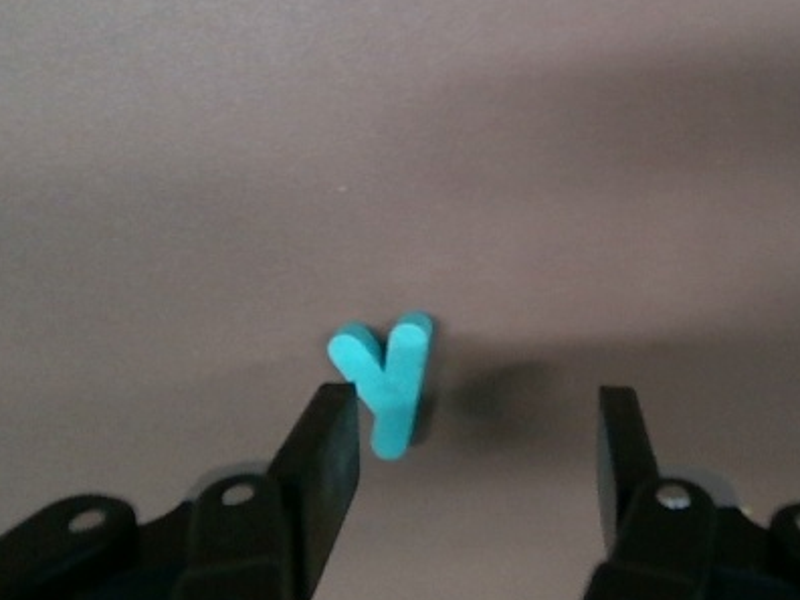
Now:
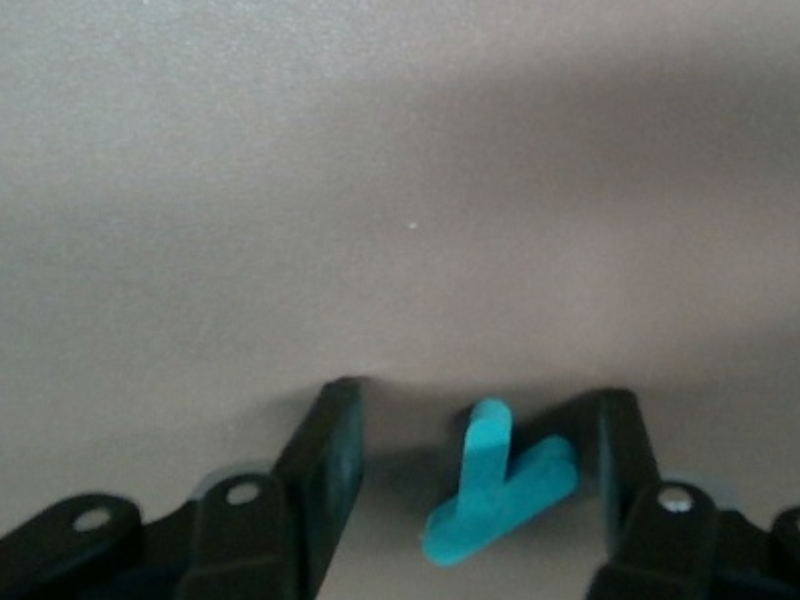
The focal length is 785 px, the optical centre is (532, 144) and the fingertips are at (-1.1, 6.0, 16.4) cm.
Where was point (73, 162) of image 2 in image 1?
[68, 130]
